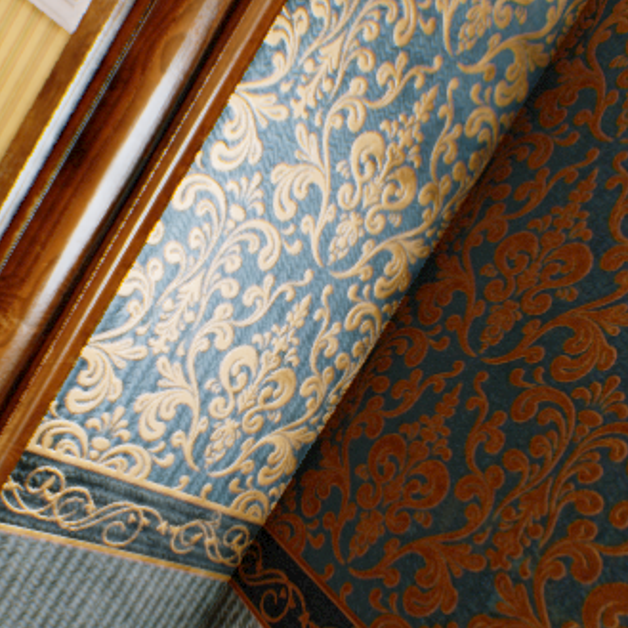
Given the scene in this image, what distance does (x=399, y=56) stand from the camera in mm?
1339

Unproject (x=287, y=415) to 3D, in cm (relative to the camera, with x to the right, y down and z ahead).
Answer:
(-7, 25, 147)

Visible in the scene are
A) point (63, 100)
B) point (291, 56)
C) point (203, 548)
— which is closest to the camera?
point (63, 100)

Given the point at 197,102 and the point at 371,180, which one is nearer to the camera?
the point at 197,102

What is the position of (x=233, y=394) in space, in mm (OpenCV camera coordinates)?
(-185, 183, 1351)

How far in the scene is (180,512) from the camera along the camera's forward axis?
1.36 metres

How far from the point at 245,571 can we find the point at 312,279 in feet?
2.50

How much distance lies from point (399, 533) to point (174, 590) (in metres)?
0.58

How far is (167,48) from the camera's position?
3.32 feet

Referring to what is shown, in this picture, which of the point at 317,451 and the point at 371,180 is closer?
the point at 371,180

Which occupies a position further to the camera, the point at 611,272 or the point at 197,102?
the point at 611,272

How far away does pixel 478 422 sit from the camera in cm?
130

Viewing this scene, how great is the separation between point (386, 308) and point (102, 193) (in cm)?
78

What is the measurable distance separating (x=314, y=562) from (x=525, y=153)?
3.54 feet

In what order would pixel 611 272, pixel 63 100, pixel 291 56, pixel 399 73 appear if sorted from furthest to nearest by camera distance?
pixel 399 73 > pixel 611 272 > pixel 291 56 > pixel 63 100

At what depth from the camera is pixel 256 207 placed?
124 centimetres

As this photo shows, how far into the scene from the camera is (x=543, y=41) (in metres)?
1.58

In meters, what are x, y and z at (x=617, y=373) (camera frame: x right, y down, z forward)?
(0.54, 0.11, 1.17)

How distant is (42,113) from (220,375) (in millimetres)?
613

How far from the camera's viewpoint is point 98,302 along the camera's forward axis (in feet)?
3.35

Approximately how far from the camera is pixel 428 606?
118cm

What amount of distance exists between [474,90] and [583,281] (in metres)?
0.52

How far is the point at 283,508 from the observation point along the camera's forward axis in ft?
4.98
